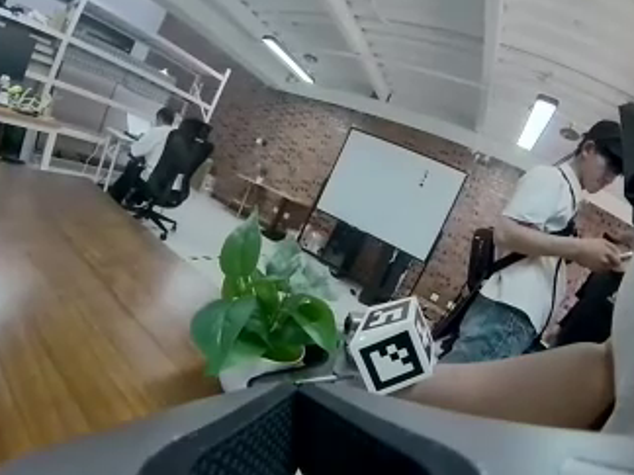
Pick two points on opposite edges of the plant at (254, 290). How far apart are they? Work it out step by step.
True size: about 14.8 cm
Edge pixels: (240, 227), (270, 358)
Size in pixels = sqrt((270 - 240)^2 + (358 - 227)^2) = 134 px
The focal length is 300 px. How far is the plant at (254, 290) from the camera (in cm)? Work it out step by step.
Depth = focal length * true size / size in pixels = 300 * 14.8 / 134 = 33.1 cm
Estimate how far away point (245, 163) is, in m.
4.913
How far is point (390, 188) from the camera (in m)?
2.714
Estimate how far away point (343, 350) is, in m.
0.312
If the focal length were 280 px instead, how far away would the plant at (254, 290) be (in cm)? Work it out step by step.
Depth = focal length * true size / size in pixels = 280 * 14.8 / 134 = 30.9 cm
